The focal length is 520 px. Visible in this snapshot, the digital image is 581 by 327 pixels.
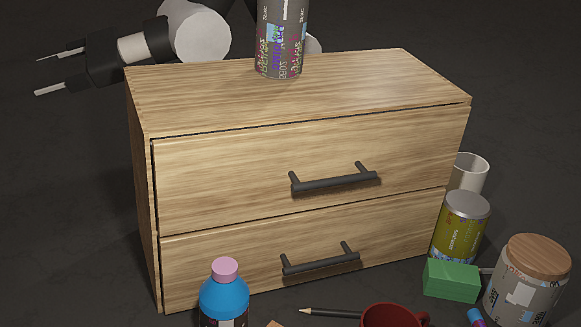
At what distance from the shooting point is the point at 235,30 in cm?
167.0

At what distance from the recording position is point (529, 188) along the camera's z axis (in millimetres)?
1046

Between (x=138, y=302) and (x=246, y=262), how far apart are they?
0.536 ft

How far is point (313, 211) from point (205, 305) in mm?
193

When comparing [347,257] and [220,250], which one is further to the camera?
[347,257]

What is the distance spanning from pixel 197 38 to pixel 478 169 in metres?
0.523

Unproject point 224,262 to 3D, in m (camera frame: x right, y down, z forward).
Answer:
(-0.076, 0.114, 0.604)

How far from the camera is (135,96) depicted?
2.061ft

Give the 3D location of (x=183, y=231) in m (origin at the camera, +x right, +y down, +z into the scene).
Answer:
(-0.129, 0.083, 0.635)

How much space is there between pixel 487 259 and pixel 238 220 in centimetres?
44.6

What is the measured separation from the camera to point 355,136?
65.5cm

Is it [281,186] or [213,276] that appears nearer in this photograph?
[213,276]

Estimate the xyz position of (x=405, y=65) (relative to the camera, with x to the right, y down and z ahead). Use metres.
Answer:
(0.173, -0.148, 0.788)

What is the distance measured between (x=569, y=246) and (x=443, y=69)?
76.8cm

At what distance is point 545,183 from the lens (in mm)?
1065

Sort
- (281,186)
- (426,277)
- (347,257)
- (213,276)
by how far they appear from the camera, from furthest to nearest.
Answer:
(426,277) > (347,257) > (281,186) > (213,276)

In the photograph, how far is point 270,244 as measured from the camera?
703mm

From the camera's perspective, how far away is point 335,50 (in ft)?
5.233

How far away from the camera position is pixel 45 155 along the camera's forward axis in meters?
1.002

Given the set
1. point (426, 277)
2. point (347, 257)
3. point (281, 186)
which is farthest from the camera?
point (426, 277)

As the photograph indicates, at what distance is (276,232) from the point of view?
0.695 m

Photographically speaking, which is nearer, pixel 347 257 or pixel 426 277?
pixel 347 257

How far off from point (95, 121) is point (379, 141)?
0.699m
